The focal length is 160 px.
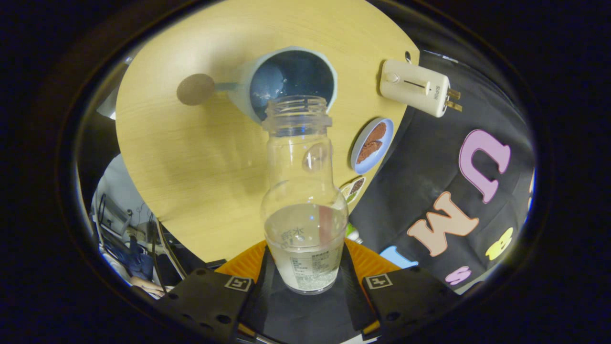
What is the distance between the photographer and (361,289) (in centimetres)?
6.2

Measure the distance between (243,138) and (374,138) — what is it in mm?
350

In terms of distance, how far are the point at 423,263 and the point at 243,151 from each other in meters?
1.057

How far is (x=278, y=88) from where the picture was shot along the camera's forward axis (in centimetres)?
17.2

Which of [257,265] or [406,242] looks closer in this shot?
[257,265]

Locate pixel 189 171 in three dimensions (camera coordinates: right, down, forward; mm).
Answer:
(-181, -11, 186)

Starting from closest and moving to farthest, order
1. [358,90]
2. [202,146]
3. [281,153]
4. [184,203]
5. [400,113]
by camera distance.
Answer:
1. [281,153]
2. [202,146]
3. [184,203]
4. [358,90]
5. [400,113]

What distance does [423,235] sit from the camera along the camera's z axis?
0.607 metres

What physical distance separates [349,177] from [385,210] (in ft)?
1.558

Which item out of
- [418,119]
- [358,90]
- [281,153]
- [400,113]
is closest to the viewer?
[281,153]

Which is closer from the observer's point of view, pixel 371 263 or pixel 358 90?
pixel 371 263

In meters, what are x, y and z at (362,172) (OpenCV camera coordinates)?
(0.165, -0.020, 0.462)

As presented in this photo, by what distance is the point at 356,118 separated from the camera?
331 millimetres

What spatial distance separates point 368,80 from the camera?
0.266m

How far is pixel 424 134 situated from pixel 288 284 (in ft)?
2.672

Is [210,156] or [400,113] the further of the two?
[400,113]

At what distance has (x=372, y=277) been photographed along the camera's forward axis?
0.067m

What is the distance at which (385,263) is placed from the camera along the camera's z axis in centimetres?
8.7

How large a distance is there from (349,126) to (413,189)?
57.7 centimetres

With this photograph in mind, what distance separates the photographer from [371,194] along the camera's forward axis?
0.854 meters

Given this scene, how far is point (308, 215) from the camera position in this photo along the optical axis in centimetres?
9.1

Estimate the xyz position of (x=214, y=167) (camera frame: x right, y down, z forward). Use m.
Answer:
(-0.147, -0.019, 0.211)

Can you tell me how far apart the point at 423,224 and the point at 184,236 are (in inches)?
37.89
